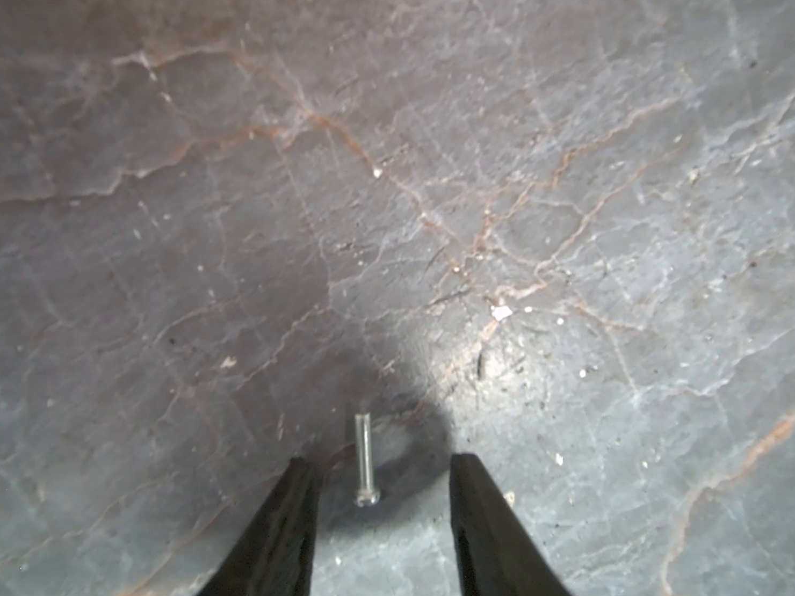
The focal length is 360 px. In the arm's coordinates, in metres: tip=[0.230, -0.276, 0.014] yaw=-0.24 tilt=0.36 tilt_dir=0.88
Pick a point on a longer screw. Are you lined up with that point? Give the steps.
Longer screw: at (368, 493)
Where the gripper would land: (374, 469)
Error right in the picture ≈ -0.001 m
Error up in the picture ≈ -0.007 m
Picture right, in the arm's axes = (cos(yaw), sin(yaw)) = (cos(-0.24), sin(-0.24)) = (0.971, -0.238)
Picture up, in the arm's axes = (-sin(yaw), cos(yaw)) = (0.238, 0.971)
Move = error right × picture right + error up × picture up = -0.001 × (0.971, -0.238) + (-0.007) × (0.238, 0.971) = (-0.003, -0.007) m
New position = tip + move = (0.230, -0.276) + (-0.003, -0.007) = (0.227, -0.283) m
Distance to move = √((-0.003)² + (-0.007)²) = 0.008 m
Lined up (within 0.02 m)? 0.008 < 0.02, so yes
